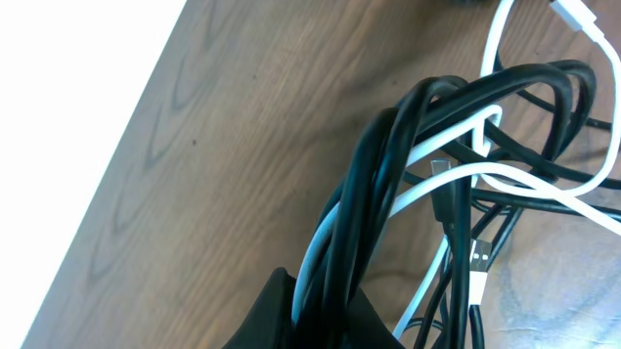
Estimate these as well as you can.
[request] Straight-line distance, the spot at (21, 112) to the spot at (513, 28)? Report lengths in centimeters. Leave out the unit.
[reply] 57
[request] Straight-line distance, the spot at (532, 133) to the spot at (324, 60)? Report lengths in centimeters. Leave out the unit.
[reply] 21
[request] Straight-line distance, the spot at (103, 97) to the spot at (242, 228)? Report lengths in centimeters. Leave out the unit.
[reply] 32
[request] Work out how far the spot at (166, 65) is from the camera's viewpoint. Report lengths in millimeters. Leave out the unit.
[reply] 494
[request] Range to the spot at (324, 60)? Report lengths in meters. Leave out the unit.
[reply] 0.35
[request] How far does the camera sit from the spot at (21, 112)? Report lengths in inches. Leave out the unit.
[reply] 16
